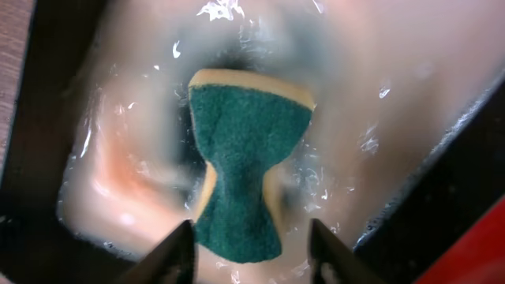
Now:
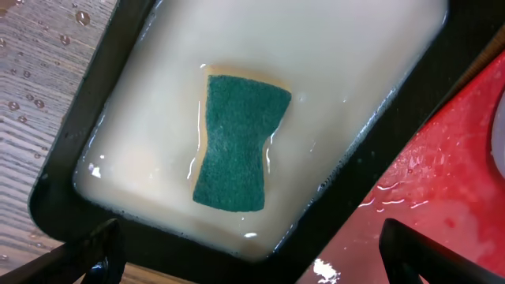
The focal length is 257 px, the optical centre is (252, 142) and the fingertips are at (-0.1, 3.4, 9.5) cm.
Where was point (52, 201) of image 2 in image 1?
[29, 247]
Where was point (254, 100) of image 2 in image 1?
[255, 118]
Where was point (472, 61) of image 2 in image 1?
out of view
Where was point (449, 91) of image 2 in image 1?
out of view
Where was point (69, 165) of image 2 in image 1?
[49, 194]
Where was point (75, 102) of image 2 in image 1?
[12, 132]
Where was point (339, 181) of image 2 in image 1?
[396, 225]
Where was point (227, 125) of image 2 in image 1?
[220, 152]
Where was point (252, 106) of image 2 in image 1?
[252, 127]
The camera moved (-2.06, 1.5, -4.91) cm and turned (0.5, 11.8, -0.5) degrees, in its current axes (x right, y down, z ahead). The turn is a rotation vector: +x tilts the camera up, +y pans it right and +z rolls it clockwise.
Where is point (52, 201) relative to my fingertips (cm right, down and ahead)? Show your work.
Match in image 1: (29, 247)
Lens distortion: small
Corrected for the turn = (29, 247) rotated by (-0.5, -11.8, 0.5) degrees = (-89, 273)
Parallax in x = -89 - 52 = -141 px
Pixels from centre = -89 - 252 = -341 px
Depth = (focal length * move right - pixels from centre * move ahead) / parallax = (257 * (-2.06) - (-341) * (-4.91)) / (-141) = (-529.42 - 1674.31) / (-141) = -2203.73 / (-141) = 15.6 cm
Right of the camera ~ -12.3 cm
Down from the camera ~ 3.6 cm
Offset = (right, down, depth) - fingertips = (-12.3, 3.6, 15.6) - (-0.1, 3.4, 9.5) = (-12.2, 0.2, 6.1) cm
Between the fingers? no
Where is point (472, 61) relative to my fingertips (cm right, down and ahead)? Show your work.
Match in image 1: out of view, so can't triangulate
Estimated depth ~ 15.6 cm
Right of the camera ~ 13.6 cm
Down from the camera ~ -5.0 cm
Offset = (right, down, depth) - fingertips = (13.6, -5.0, 15.6) - (-0.1, 3.4, 9.5) = (13.7, -8.4, 6.1) cm
Between the fingers? no
